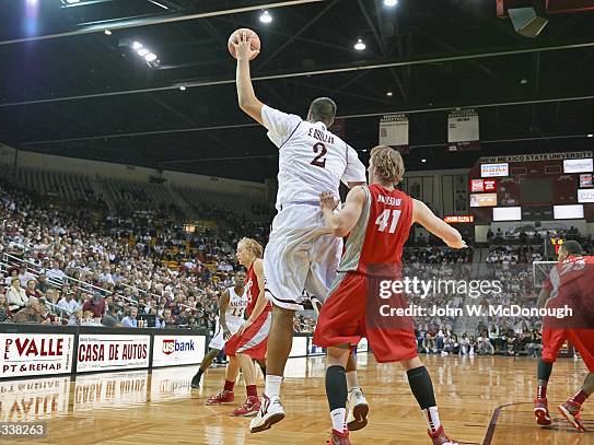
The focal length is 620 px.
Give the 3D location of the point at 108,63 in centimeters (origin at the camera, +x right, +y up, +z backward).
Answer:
(-502, 423, -1667)

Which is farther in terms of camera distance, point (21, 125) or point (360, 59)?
point (21, 125)

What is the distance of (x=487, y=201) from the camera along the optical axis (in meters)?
17.0

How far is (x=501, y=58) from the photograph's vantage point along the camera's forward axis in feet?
54.8

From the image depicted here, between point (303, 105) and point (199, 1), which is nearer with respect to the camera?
point (199, 1)

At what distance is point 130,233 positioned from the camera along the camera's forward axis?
988 inches

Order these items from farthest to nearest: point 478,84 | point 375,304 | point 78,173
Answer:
1. point 78,173
2. point 478,84
3. point 375,304

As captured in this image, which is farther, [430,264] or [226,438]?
[430,264]

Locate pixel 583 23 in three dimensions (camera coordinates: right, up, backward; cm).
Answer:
(640, 444, -1379)

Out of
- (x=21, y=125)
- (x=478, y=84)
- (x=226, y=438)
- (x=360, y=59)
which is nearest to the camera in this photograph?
(x=226, y=438)

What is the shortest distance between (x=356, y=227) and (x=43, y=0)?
11.5 metres

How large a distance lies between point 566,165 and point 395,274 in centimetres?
1432

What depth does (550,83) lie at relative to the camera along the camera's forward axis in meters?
17.7

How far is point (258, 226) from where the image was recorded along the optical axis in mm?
31063

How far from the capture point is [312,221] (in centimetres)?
395

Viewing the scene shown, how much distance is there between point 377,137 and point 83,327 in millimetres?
16703

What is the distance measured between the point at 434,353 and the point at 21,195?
16793mm

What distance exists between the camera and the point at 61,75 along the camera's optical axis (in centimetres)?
1760

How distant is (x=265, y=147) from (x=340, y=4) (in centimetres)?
1256

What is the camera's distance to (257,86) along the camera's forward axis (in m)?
18.7

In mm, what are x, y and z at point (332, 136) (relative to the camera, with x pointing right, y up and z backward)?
(240, 590, -4247)

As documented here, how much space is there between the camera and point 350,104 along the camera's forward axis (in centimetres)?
1976

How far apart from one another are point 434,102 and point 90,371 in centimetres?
1209
